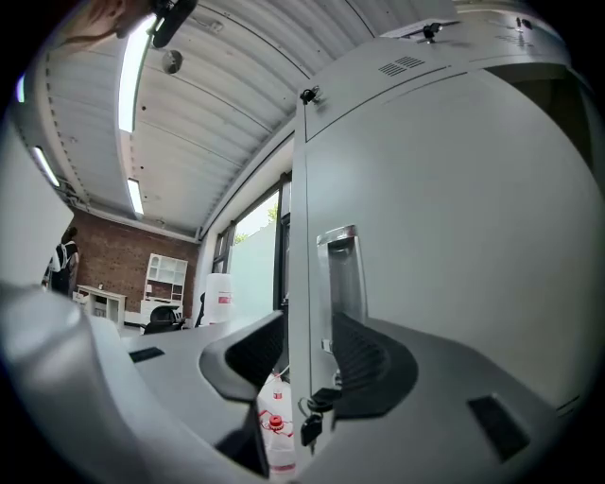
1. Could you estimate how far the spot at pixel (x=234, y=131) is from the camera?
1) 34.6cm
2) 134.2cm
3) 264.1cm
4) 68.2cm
2
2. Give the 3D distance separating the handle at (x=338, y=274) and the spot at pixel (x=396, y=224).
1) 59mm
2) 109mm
1
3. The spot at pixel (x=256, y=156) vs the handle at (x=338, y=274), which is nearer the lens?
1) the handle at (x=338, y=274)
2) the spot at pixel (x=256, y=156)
1
